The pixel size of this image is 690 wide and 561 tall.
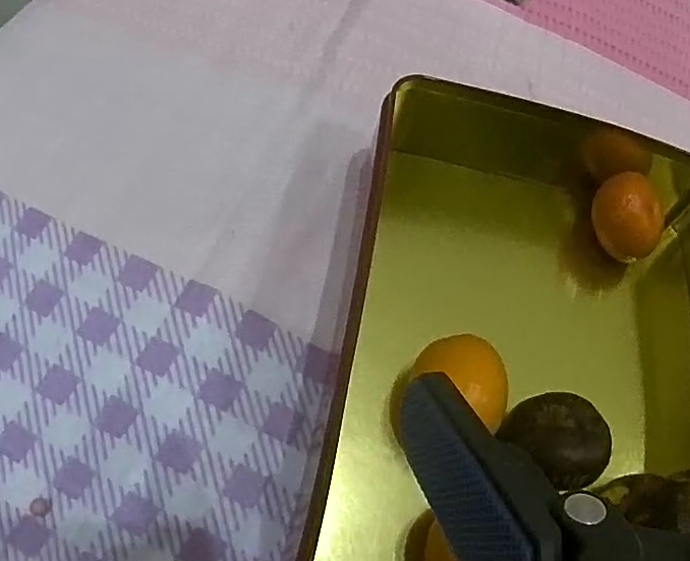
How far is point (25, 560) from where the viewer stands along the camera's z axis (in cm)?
17.4

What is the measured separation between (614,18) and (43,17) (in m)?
0.37

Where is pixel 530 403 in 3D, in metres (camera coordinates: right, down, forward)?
(0.069, 0.045, 0.220)

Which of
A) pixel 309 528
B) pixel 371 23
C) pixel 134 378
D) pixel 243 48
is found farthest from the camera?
pixel 371 23

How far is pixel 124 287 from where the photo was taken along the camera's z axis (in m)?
0.23

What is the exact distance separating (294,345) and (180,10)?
7.71 inches

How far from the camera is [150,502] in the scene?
19.3 cm

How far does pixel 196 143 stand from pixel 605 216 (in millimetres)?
186

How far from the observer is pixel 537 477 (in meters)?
0.09

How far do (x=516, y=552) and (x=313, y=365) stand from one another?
153 mm

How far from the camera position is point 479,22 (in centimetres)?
34.4

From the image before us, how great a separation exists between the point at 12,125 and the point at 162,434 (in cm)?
15.9

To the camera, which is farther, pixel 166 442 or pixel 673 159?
pixel 673 159

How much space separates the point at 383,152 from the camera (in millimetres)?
219

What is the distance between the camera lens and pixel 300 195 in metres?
0.26

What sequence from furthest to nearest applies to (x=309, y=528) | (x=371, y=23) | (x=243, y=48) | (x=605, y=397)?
1. (x=371, y=23)
2. (x=243, y=48)
3. (x=605, y=397)
4. (x=309, y=528)

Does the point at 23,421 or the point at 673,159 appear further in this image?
the point at 673,159

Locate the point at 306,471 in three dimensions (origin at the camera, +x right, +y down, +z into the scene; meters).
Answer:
(-0.011, 0.066, 0.210)

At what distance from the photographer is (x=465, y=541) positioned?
9.5cm

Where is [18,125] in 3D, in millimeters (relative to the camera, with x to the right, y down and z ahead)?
(-147, -70, 250)

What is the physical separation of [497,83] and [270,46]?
12.3 cm

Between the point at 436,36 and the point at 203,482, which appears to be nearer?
the point at 203,482

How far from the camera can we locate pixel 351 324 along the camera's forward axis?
18.9cm
